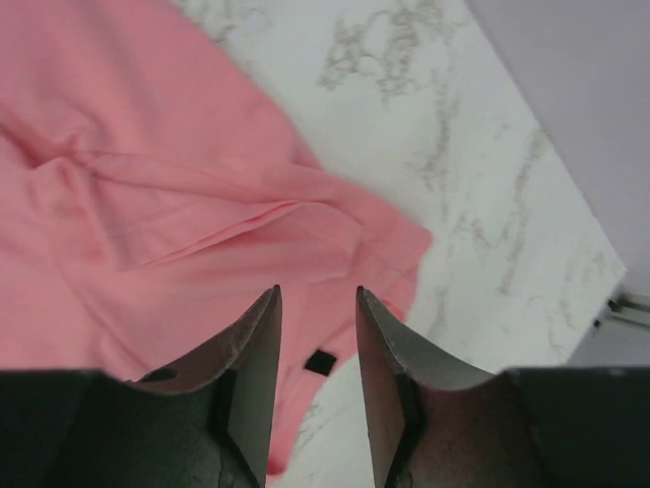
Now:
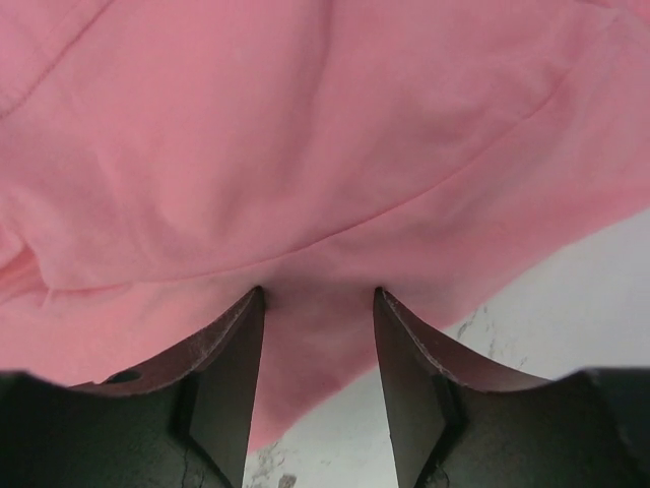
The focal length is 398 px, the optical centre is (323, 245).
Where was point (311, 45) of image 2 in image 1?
out of view
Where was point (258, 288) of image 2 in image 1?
moved
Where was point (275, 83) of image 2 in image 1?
out of view
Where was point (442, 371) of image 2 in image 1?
on the gripper
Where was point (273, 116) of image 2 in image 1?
out of view
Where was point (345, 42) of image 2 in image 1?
out of view
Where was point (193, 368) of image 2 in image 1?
on the gripper
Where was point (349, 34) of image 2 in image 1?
out of view
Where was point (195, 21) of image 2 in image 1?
out of view
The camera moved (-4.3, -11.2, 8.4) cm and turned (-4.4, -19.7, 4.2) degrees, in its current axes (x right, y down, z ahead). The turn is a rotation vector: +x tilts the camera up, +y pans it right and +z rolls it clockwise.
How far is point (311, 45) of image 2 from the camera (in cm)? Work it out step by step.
Same point in image 1: out of view, so can't triangulate
Estimated depth ≈ 13.5 cm
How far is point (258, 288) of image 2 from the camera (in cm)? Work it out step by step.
Same point in image 1: it moved, so can't triangulate
Estimated depth ≈ 14.7 cm
